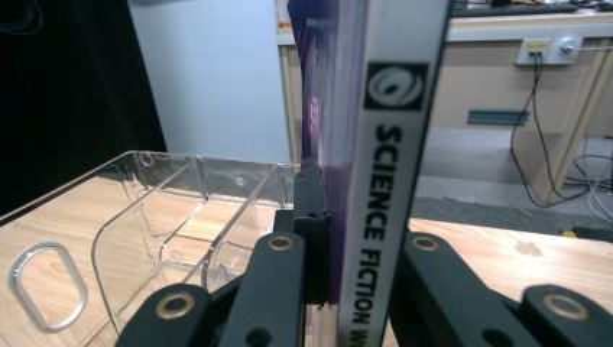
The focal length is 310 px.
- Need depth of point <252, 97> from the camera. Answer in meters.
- 1.56 m
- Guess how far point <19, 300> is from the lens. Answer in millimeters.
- 228 mm
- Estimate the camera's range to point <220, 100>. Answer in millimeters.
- 1622 mm
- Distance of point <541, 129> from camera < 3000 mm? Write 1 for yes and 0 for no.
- 1
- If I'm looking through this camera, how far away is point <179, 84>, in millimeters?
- 1643 mm
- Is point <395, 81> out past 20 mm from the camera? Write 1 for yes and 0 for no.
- 1
